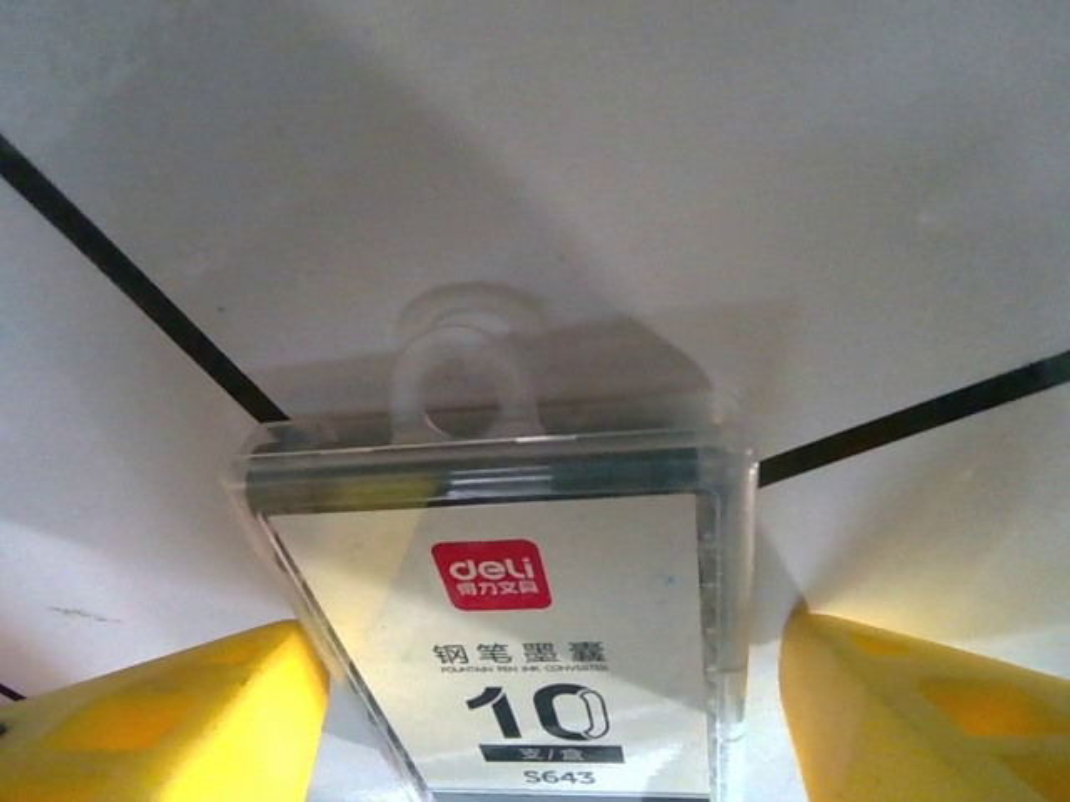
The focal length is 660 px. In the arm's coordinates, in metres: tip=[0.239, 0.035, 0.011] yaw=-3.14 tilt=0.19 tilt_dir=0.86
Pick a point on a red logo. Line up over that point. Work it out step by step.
Red logo: at (492, 575)
Where the gripper would land: (549, 651)
Gap right in the image ≈ -0.006 m
Gap up in the image ≈ 0.024 m
Image right, in the arm's axes = (cos(yaw), sin(yaw)) = (cos(-3.14), sin(-3.14)) = (-1.000, -0.002)
Image up, in the arm's axes = (-sin(yaw), cos(yaw)) = (0.002, -1.000)
Move = gap right · image right + gap up · image up = -0.006 · (-1.000, -0.002) + 0.024 · (0.002, -1.000) = (0.006, -0.024) m
Goal = tip + move = (0.239, 0.035) + (0.006, -0.024) = (0.245, 0.011) m
Length of the move = √(0.006² + (-0.024)²) = 0.025 m
Lined up already (within 0.02 m)? 0.025 ≥ 0.02, so no
